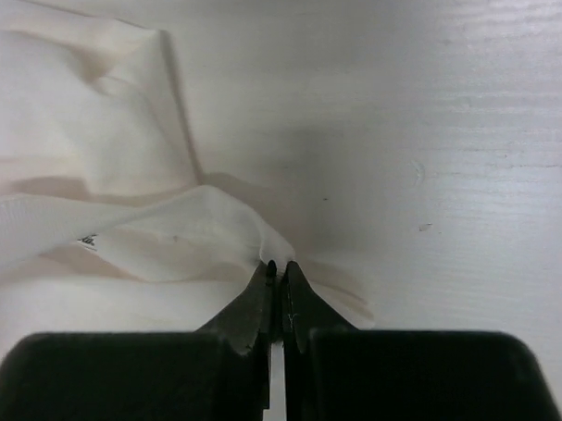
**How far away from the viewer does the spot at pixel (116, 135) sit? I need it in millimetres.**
I'd say 150 mm.

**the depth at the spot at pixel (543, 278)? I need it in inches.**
It's 5.3 in away.

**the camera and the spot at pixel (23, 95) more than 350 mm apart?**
no

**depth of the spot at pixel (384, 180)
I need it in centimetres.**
The spot at pixel (384, 180) sits about 13.4 cm away.

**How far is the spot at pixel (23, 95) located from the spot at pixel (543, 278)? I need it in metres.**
My estimate is 0.221 m.

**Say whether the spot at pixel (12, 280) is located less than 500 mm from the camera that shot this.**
yes

